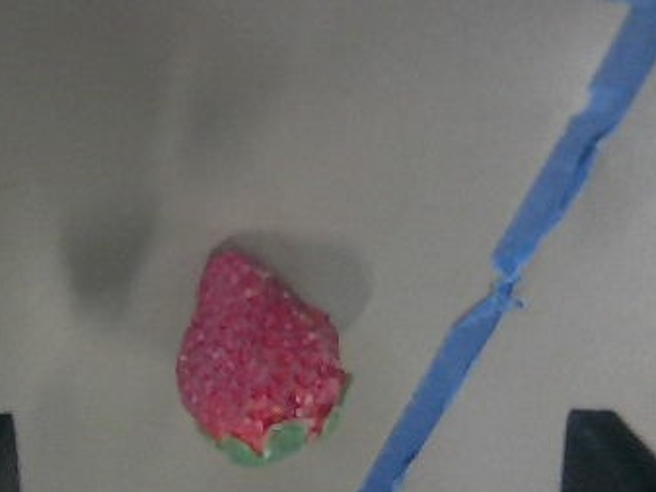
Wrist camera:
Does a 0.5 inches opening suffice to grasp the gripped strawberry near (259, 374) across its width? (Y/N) N
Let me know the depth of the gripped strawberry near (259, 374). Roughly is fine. The gripped strawberry near (259, 374) sits about 15 centimetres away.
